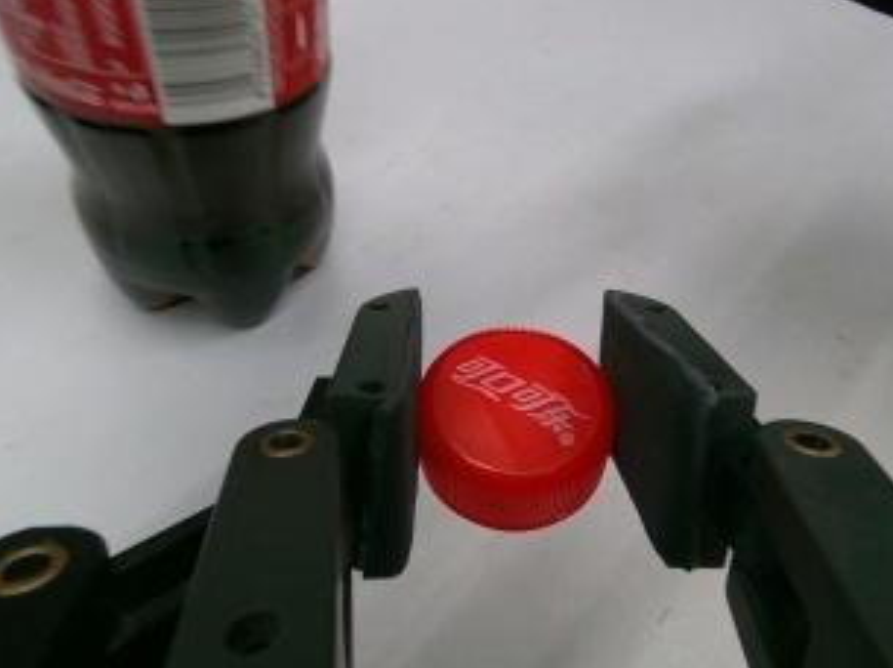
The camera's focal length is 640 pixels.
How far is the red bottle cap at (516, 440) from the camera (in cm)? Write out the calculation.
Physical span ≈ 2.9 cm
Edge pixels: (516, 329), (516, 531)
Span in the image = 531 - 329 = 202 px
Distance from the camera = focal length · physical span / span in the image = 640 · 2.9 / 202 = 9.2 cm
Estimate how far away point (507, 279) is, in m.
0.20
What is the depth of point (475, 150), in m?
0.23
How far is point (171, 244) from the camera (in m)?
0.14
